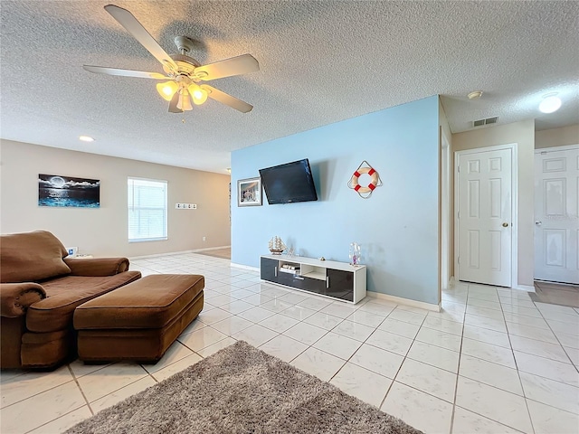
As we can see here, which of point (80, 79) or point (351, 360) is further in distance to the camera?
point (80, 79)

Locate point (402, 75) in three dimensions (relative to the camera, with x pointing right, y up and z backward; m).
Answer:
(1.07, 1.35, -2.20)

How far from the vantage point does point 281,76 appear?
2.23 metres

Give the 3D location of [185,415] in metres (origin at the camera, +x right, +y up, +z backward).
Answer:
(-0.56, -1.06, -1.23)

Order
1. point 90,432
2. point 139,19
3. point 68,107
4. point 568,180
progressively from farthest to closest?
point 568,180
point 68,107
point 139,19
point 90,432

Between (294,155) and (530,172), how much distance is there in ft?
11.1

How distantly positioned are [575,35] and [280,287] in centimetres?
376

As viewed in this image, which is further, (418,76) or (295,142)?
(295,142)

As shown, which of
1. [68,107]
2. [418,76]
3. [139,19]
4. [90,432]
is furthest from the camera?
[68,107]

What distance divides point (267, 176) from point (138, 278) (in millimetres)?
2328

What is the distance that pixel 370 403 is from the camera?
4.30ft

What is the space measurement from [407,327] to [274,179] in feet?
8.93

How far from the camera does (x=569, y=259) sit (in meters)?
3.59

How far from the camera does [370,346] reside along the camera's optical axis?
1889 mm

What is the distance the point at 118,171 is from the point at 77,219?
1331mm

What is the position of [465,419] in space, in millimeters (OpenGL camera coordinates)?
(925, -1063, -1210)

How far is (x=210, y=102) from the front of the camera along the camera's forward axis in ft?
9.04

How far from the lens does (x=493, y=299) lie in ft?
9.61

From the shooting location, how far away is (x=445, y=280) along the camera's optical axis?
333cm

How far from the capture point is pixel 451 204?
12.3 feet

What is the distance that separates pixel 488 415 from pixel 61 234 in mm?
6651

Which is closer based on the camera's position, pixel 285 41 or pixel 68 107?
pixel 285 41

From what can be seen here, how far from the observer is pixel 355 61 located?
1.99 m
